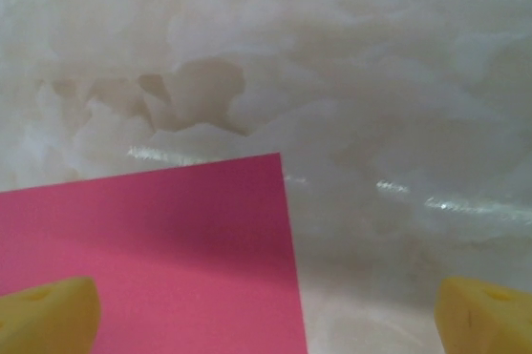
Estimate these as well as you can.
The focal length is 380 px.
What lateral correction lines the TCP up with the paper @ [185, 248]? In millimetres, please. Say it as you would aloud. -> Twenty-nine millimetres left
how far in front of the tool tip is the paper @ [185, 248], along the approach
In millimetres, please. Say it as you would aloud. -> Thirty-eight millimetres
